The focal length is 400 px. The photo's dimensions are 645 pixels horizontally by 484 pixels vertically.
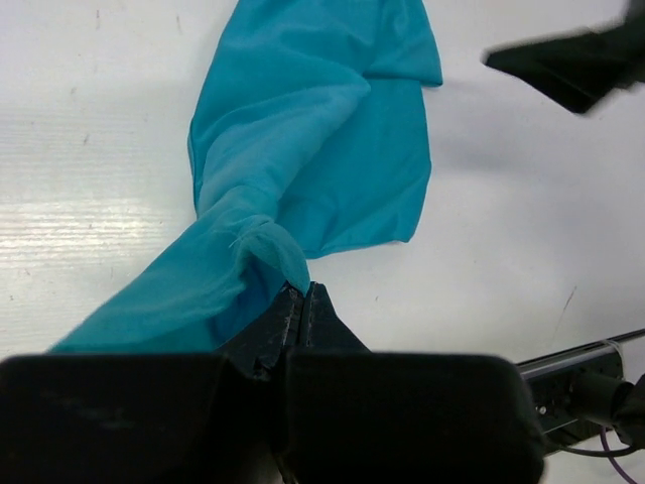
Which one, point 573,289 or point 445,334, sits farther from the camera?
point 573,289

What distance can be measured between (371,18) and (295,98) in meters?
0.13

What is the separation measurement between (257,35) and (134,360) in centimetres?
38.1

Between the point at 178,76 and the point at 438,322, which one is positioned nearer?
the point at 178,76

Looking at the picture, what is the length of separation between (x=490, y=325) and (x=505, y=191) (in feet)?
0.56

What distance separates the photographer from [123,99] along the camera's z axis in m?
0.33

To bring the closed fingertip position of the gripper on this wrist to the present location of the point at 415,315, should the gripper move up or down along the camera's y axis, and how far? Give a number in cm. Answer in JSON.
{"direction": "down", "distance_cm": 6.2}

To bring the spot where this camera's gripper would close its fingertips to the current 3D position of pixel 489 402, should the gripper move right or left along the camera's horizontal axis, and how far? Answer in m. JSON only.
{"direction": "right", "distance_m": 0.019}

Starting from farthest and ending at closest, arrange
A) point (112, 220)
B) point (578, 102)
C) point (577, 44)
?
1. point (112, 220)
2. point (578, 102)
3. point (577, 44)

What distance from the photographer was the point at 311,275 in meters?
0.40

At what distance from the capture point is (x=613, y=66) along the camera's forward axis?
0.22m

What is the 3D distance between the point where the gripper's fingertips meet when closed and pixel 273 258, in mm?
20

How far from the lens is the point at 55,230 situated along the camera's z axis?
311 millimetres

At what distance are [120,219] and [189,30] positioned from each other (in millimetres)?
182

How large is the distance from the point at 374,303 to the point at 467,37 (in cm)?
34.9

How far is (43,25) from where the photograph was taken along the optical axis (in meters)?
0.31

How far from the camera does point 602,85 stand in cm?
24.1

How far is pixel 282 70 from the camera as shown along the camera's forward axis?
358 millimetres

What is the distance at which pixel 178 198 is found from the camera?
34.9cm

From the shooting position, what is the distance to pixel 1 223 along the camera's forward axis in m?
0.30

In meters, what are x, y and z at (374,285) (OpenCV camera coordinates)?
(0.056, 0.043, 0.426)

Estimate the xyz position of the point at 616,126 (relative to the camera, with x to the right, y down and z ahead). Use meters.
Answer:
(0.458, -0.186, 0.610)

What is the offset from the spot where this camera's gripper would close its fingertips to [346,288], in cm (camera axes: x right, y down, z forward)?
(3.1, 2.8, 26.3)

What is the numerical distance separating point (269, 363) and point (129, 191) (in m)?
0.31

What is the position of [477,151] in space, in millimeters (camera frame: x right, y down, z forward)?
(192, -117, 490)

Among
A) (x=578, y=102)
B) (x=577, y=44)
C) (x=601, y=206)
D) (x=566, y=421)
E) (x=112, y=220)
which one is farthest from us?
(x=601, y=206)
